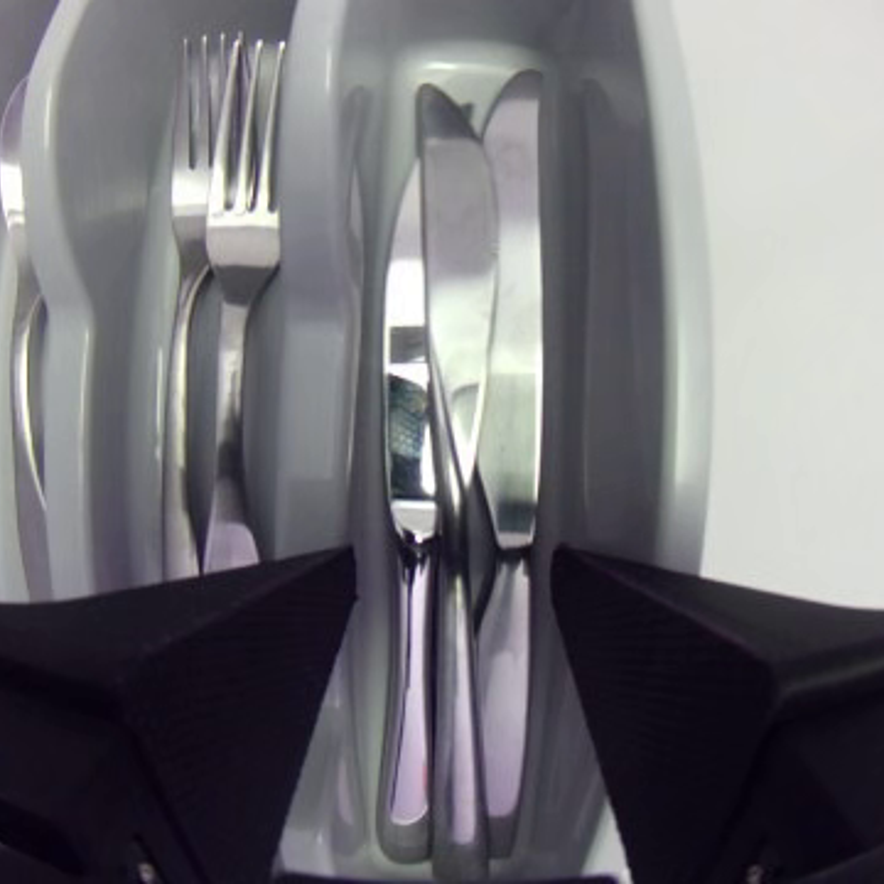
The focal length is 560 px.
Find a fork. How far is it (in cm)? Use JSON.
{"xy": [244, 209], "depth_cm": 12.4}
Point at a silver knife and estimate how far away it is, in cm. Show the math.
Location: (511, 421)
Edges: (477, 463), (538, 464)
Size in the image = sqrt((538 - 477)^2 + (464 - 463)^2) = 61 px
Real size: about 1.4 cm
Depth = focal length * real size / size in the image = 560 * 1.4 / 61 = 12.9 cm
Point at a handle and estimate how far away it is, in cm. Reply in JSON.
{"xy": [507, 622], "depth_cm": 12.5}
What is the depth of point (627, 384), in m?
0.10
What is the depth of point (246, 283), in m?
0.13
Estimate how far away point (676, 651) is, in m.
0.07
